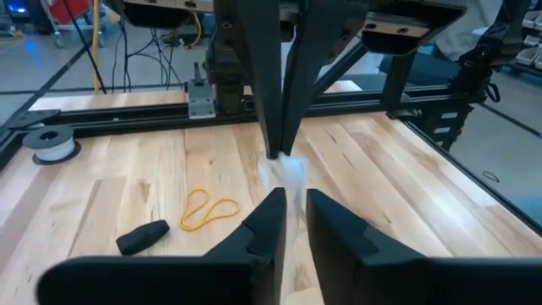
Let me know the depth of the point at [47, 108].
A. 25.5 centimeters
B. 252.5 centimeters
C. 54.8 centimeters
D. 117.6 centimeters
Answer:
C. 54.8 centimeters
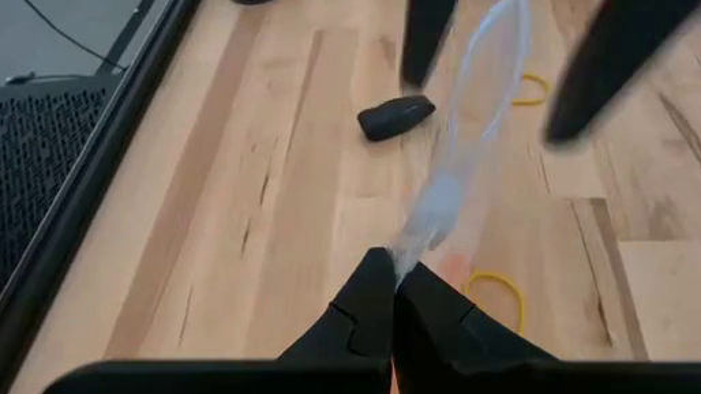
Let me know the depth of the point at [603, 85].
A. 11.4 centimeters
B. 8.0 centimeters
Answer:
B. 8.0 centimeters
